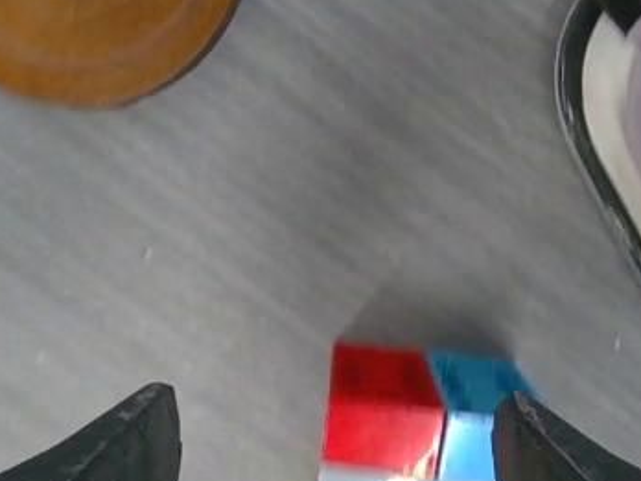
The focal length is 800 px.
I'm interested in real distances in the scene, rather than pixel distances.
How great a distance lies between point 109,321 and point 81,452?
0.17 metres

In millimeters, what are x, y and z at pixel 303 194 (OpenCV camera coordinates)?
(-6, -15, 268)

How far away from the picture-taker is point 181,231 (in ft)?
0.89

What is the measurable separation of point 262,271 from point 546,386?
0.11 meters

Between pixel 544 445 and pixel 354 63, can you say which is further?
pixel 354 63

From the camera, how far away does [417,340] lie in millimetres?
271

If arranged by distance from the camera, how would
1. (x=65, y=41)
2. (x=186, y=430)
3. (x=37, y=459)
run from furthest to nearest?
(x=186, y=430), (x=65, y=41), (x=37, y=459)

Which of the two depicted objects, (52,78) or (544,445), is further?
(52,78)

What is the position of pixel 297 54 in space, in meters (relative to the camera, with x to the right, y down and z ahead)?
(-0.007, -0.059, 0.263)

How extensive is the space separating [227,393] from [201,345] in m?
0.02

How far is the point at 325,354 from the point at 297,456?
0.04m

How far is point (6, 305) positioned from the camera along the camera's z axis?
0.28 m

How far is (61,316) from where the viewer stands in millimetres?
275

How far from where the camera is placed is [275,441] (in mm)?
276

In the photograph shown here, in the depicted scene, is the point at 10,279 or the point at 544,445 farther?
the point at 10,279

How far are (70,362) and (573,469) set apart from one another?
21.4 cm

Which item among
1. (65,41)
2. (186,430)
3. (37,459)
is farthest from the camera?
(186,430)

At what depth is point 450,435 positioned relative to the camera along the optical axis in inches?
8.25

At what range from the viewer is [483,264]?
26.8 centimetres

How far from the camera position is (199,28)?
9.97 inches

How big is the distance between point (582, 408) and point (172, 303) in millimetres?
147

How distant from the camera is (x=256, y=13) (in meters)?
0.26

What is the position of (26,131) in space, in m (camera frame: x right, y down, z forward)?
(-0.096, -0.035, 0.269)
